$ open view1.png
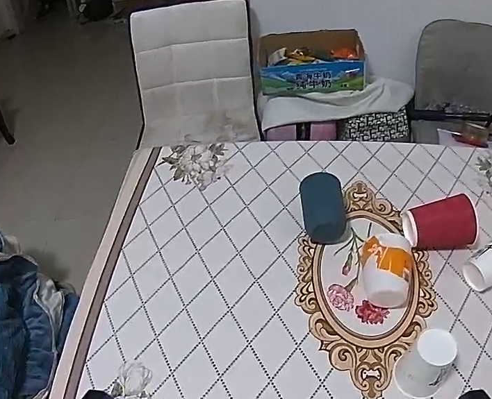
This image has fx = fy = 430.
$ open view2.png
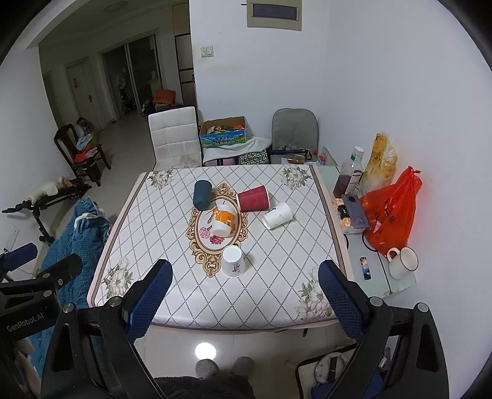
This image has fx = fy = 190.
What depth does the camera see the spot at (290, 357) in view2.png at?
Around 87.2 centimetres
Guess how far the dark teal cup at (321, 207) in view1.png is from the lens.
Around 66.9 centimetres
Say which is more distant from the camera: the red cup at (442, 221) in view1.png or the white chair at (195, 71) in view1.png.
The white chair
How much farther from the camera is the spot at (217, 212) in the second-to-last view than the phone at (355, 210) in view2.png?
14.4 centimetres
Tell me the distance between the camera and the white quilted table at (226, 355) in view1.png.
Around 55.3 centimetres
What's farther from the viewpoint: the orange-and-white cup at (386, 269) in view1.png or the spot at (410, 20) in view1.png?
The spot at (410, 20) in view1.png
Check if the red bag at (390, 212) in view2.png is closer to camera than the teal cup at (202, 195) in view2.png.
Yes
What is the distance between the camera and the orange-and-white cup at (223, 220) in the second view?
Around 59.9 centimetres
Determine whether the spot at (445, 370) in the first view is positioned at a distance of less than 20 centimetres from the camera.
No
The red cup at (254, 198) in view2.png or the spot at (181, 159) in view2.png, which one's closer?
The red cup at (254, 198) in view2.png
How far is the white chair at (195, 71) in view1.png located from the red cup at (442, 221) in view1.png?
Around 106.6 centimetres
